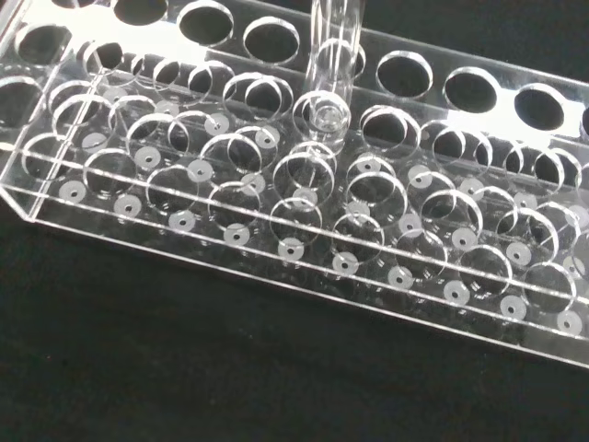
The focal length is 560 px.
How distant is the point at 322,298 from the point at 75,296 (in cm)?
10.0

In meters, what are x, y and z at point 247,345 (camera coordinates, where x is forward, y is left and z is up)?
(0.226, 0.020, -0.050)

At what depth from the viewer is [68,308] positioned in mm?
227

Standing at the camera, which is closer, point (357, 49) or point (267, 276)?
point (357, 49)

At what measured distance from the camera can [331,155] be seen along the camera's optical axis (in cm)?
19.7

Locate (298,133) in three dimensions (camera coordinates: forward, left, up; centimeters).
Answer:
(19.8, -0.1, 3.1)

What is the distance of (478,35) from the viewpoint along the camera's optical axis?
0.967ft

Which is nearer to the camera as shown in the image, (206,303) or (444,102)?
(444,102)

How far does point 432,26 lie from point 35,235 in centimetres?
21.8

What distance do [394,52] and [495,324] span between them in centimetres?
11.8

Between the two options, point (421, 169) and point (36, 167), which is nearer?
point (421, 169)

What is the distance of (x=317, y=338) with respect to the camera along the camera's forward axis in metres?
0.229

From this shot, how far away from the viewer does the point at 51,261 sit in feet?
0.769

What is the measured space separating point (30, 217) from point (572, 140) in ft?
0.696

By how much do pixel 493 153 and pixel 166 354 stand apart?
14.4 cm

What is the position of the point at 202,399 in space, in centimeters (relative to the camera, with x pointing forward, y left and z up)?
(21.8, 3.7, -6.8)

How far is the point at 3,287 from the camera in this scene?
229 millimetres

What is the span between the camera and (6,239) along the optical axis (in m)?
0.237

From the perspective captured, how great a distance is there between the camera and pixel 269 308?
23.3 centimetres

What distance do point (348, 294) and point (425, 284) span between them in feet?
0.106

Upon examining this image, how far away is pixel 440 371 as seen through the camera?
8.98 inches
